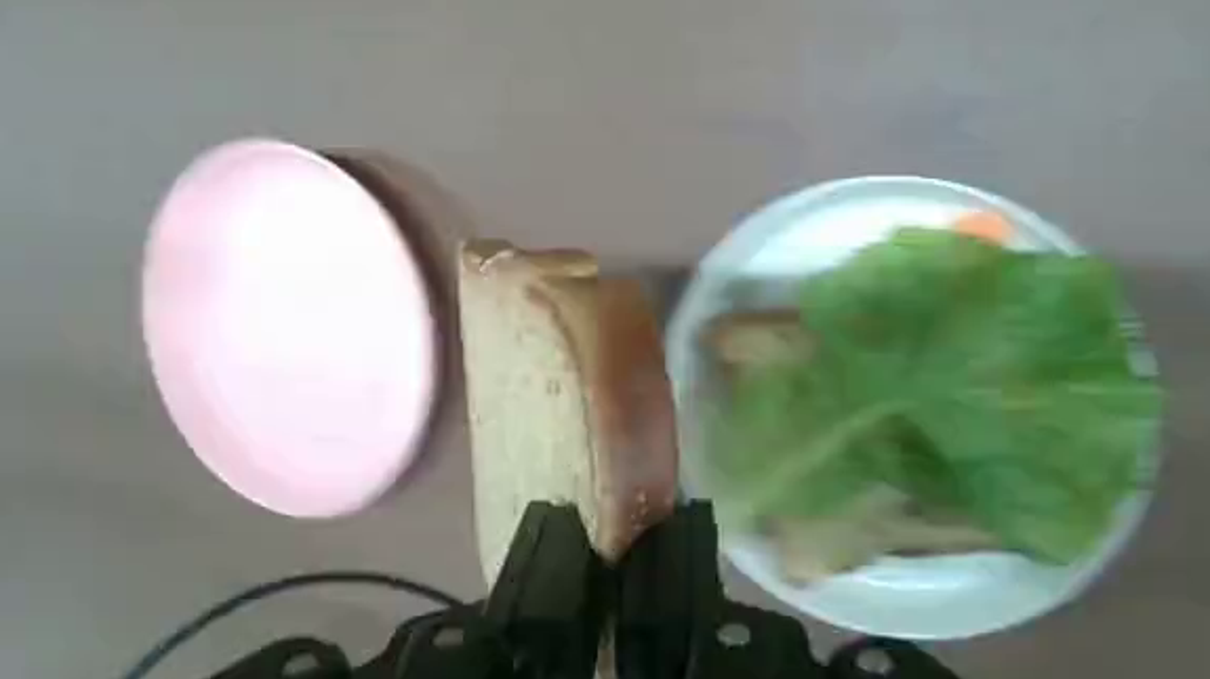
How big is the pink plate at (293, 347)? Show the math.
Real size ≈ 19.4 cm
Opposite edges: (291, 146), (291, 513)
Size in the image = 513 - 146 = 367 px
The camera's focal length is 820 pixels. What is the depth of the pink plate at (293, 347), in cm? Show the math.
Distance from the camera = focal length × real size / size in the image = 820 × 19.4 / 367 = 43.3 cm
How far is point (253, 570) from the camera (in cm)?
49.4
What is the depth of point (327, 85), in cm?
42.4
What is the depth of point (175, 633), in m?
0.530
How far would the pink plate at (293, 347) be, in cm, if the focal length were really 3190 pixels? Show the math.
Distance from the camera = focal length × real size / size in the image = 3190 × 19.4 / 367 = 168.6 cm
